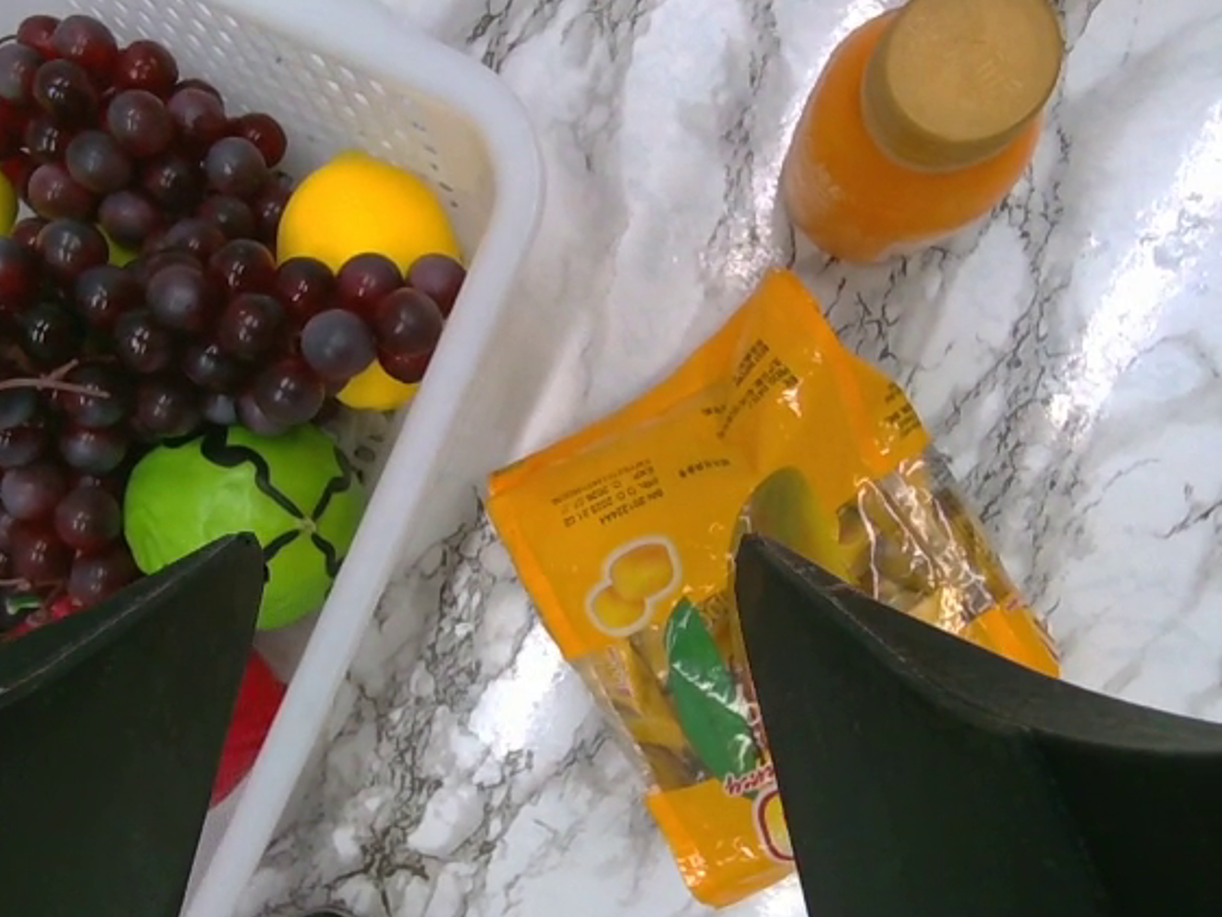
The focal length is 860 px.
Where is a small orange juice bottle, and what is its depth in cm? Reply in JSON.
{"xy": [913, 140], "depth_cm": 20.0}
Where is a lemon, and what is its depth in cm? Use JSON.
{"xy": [358, 205], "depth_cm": 27.3}
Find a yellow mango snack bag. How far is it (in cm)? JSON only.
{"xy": [778, 436], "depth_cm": 25.0}
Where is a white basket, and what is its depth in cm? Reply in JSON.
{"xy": [295, 44], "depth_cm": 24.5}
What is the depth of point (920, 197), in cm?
22.5
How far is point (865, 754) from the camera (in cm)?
9.3
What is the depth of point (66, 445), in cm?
26.9
